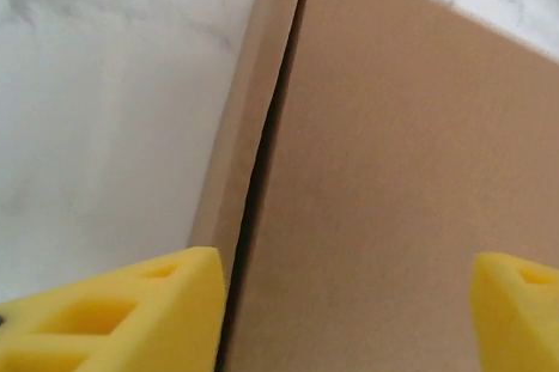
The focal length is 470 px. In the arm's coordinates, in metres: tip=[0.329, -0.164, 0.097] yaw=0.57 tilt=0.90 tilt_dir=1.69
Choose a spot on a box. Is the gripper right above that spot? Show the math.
Box: pixel (398, 141)
Spot straight below the gripper: (280, 268)
Gap right in the image ≈ 0.037 m
Gap up in the image ≈ 0.041 m
Image right, in the arm's axes = (cos(yaw), sin(yaw)) = (cos(0.57), sin(0.57)) = (0.842, 0.540)
Image up, in the arm's axes = (-sin(yaw), cos(yaw)) = (-0.540, 0.842)
Move = gap right × image right + gap up × image up = 0.037 × (0.842, 0.540) + 0.041 × (-0.540, 0.842) = (0.009, 0.055) m
Target = tip + move = (0.329, -0.164) + (0.009, 0.055) = (0.338, -0.109) m
Distance to move = √(0.009² + 0.055²) = 0.056 m
Lined up (within 0.02 m)? 0.056 ≥ 0.02, so no
